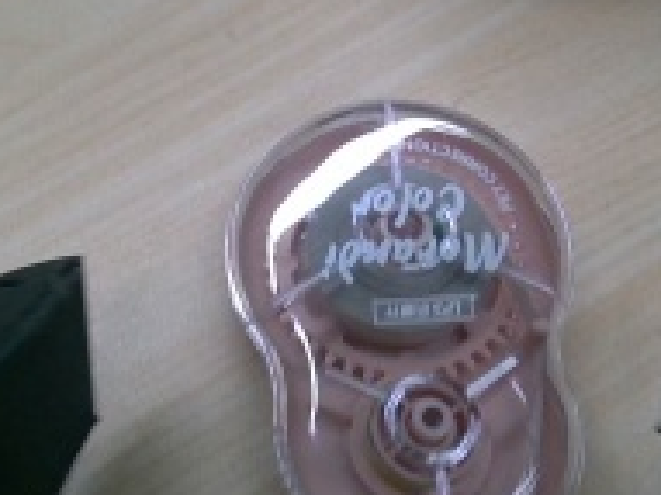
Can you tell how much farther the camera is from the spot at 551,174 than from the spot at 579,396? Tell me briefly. Approximately 0.8in.
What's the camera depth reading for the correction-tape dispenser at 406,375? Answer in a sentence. Its depth is about 4.1in.
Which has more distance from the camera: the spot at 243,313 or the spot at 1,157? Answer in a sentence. The spot at 1,157 is farther.
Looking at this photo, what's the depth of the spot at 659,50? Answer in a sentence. I'd say 6.0in.
